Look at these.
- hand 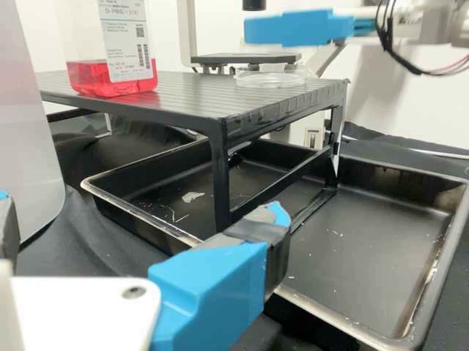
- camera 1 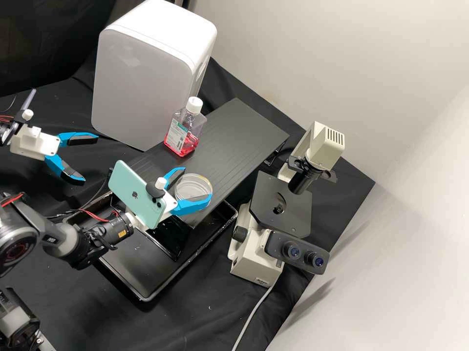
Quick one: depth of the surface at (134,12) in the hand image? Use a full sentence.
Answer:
The estimated depth of the surface at (134,12) in the hand image from the camera is 12.6in.
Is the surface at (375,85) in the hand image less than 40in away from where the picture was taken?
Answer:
Yes.
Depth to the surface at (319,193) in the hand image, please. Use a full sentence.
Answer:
The distance from the camera to the surface at (319,193) in the hand image comes out to 17.3in.
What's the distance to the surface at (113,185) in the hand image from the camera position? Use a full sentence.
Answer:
The estimated depth of the surface at (113,185) in the hand image from the camera is 16.6in.
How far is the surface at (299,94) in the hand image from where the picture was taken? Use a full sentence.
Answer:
The camera sees the surface at (299,94) in the hand image at a depth of 11.7in.
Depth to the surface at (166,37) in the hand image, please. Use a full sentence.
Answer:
From the lens, the surface at (166,37) in the hand image is about 38.8in away.
